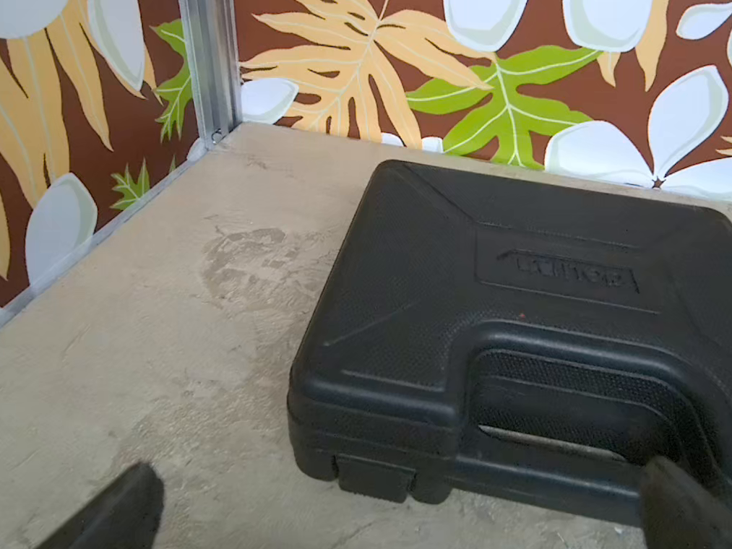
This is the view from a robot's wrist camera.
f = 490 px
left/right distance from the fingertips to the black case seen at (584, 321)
It comes to 79 mm right.
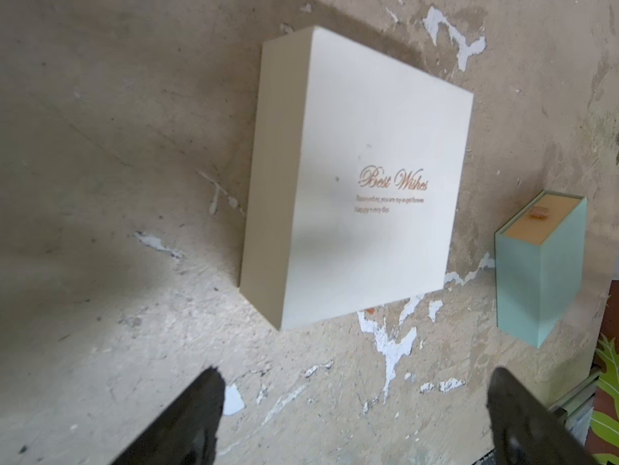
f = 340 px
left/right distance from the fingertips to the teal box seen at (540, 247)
It comes to 131 mm right.
